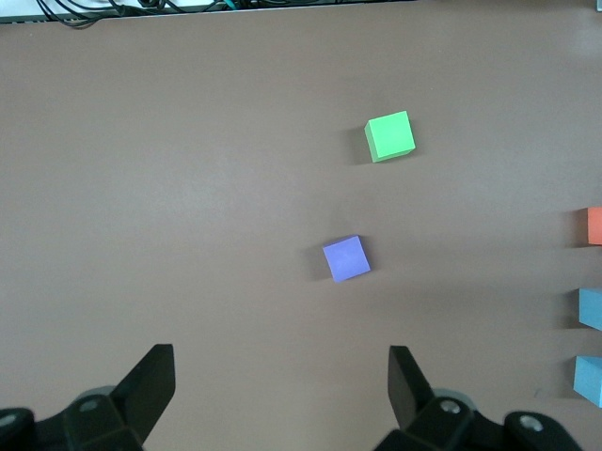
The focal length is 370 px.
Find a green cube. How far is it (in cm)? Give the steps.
Pixel: (389, 137)
Edges: (368, 142), (411, 131)
Size in the image = sqrt((411 - 368)**2 + (142 - 131)**2) = 44 px
Real size ~ 6.8 cm
Distance = focal length * real size / size in the image = 370 * 6.8 / 44 = 57.2 cm
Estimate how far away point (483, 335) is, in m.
0.634
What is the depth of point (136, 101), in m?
0.648
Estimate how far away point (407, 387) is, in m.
0.121
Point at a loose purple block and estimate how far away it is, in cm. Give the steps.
Pixel: (346, 258)
Edges: (339, 239), (353, 276)
Size in the image = sqrt((353 - 339)**2 + (276 - 239)**2) = 40 px
Real size ~ 6.3 cm
Distance = focal length * real size / size in the image = 370 * 6.3 / 40 = 58.3 cm
